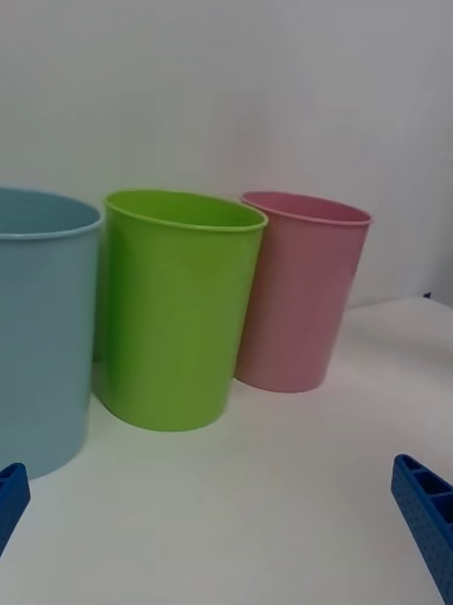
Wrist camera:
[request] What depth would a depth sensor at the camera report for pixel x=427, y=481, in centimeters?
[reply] ~14.0cm
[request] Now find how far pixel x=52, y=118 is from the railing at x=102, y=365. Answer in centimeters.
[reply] not in view
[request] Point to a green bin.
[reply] x=179, y=308
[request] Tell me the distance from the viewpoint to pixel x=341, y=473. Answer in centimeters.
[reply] ~47.7cm
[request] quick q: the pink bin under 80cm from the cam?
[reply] yes
